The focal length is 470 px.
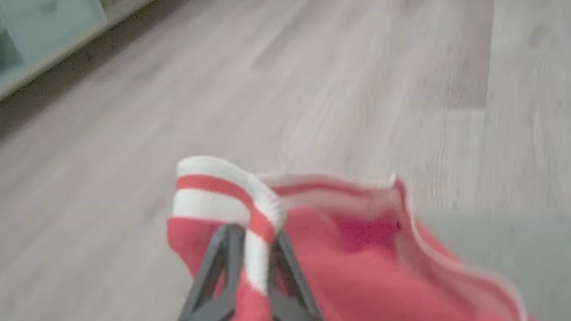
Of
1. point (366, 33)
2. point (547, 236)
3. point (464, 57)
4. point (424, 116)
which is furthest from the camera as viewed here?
point (366, 33)

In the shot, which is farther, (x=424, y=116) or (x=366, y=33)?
(x=366, y=33)

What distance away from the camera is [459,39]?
4.598 feet

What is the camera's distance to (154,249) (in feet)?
3.03

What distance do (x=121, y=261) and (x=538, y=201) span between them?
2.550 ft

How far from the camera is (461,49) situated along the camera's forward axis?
1347 mm

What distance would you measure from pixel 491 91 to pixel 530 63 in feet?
0.51

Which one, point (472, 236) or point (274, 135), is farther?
point (274, 135)

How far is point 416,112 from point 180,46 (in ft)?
3.90

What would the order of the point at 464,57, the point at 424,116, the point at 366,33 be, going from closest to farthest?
the point at 424,116 → the point at 464,57 → the point at 366,33

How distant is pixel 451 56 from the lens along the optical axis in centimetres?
132.2

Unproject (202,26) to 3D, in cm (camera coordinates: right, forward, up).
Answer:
(-37.6, 213.5, 60.2)

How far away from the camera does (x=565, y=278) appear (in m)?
0.24

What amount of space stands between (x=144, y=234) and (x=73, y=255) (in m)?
0.17

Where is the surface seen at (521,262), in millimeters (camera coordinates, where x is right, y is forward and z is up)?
(125, 252, -54)

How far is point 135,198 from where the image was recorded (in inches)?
43.25

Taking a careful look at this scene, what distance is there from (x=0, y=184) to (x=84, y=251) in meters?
0.55

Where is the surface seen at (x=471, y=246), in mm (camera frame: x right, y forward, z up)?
(106, 273, -50)

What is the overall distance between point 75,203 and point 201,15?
1402 millimetres

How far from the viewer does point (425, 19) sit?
62.48 inches

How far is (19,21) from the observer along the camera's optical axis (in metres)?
1.61

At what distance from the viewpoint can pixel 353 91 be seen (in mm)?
1286

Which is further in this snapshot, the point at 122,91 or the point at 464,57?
the point at 122,91
